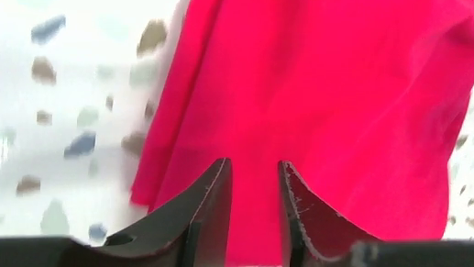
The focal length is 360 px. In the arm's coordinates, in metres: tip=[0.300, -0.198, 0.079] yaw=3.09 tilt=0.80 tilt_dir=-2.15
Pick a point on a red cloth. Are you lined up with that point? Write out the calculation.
Red cloth: pixel (329, 57)
Going straight down, the gripper lands at: (210, 136)
Gap right in the picture ≈ 0.071 m
Gap up in the picture ≈ 0.043 m
Picture right, in the arm's axes = (cos(yaw), sin(yaw)) = (cos(3.09), sin(3.09)) = (-0.999, 0.052)
Picture up, in the arm's axes = (-sin(yaw), cos(yaw)) = (-0.052, -0.999)
Move = gap right * picture right + gap up * picture up = 0.071 * (-0.999, 0.052) + 0.043 * (-0.052, -0.999) = (-0.073, -0.039) m
Goal = tip + move = (0.300, -0.198) + (-0.073, -0.039) = (0.227, -0.237) m
Distance to move = sqrt((-0.073)^2 + (-0.039)^2) = 0.083 m
Lined up (within 0.02 m)? 0.083 >= 0.02, so no
